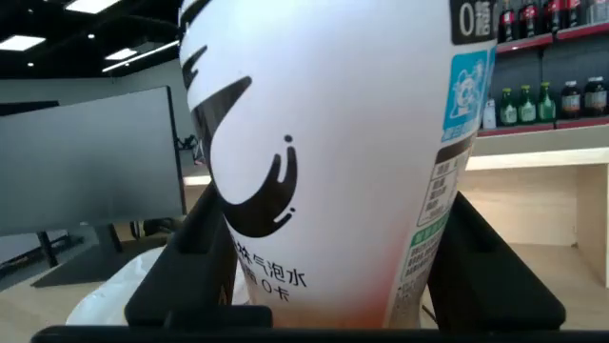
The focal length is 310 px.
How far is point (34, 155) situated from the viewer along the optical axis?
72.1 centimetres

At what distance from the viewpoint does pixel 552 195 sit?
0.505 meters

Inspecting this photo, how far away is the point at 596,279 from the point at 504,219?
0.160 m

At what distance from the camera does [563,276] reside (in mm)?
426

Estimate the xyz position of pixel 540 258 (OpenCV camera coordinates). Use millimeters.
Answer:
(371, 137, 479)

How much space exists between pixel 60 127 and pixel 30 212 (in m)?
0.234

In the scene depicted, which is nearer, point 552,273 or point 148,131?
point 552,273

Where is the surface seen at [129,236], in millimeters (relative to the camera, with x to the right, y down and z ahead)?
(-468, 178, 834)

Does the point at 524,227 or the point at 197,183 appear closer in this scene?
the point at 524,227

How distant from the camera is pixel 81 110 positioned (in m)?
0.677

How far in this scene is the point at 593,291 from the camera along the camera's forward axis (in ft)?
1.278

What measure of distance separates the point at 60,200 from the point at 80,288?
0.714 ft

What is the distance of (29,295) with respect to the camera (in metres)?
0.650

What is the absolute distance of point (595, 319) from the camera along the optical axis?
13.57 inches

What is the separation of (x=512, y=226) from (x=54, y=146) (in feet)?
3.179

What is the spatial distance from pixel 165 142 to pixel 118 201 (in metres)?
0.187

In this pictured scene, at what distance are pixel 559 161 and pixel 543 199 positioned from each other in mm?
163

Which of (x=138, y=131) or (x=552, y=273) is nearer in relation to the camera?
(x=552, y=273)

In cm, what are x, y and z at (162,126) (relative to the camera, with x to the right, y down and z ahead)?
(-28.8, -9.1, 63.3)

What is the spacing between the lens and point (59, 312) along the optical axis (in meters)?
0.562

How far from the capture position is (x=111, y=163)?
67.5cm
